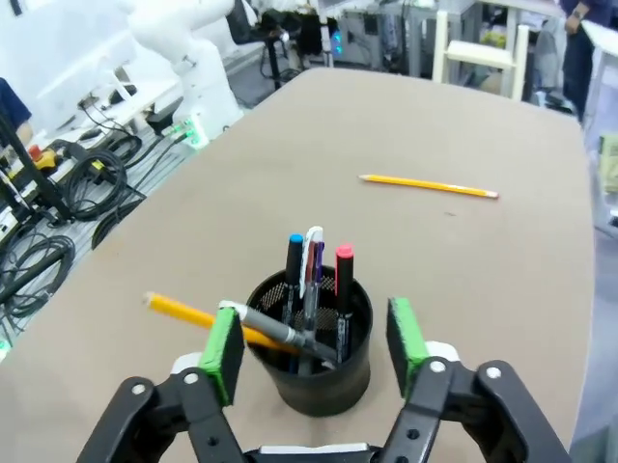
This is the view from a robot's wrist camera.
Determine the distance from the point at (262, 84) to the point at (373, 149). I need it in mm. Approximately 2617 mm.
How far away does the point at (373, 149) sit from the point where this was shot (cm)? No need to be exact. About 49 cm from the camera.
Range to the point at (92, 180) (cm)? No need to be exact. Estimated at 77 cm.
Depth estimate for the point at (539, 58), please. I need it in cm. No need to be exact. About 213 cm.
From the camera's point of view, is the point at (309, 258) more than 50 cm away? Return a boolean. False
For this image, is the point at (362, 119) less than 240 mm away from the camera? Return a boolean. False
